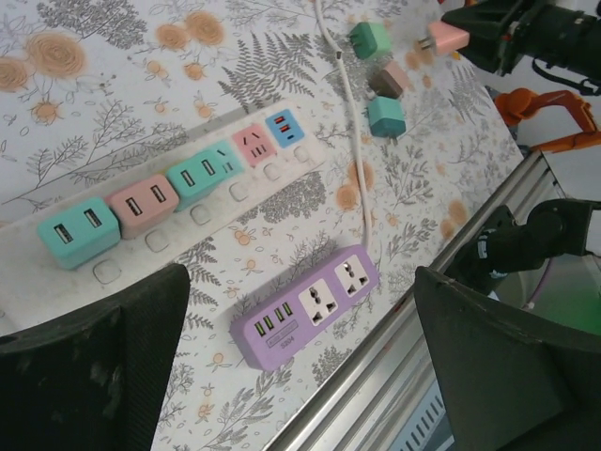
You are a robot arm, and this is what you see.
Input: Distance, please: fingertips to the purple power strip at [305, 308].
Output: 7.7 inches
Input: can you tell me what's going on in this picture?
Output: a gripper is over a floral-patterned table with a power strip, a long white strip holding colourful plug-in blocks, and a few loose blocks, while another robot arm holds a block at the top right.
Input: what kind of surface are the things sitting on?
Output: they're on a light tabletop or cloth printed with flowers and leaves.
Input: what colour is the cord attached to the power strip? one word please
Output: white
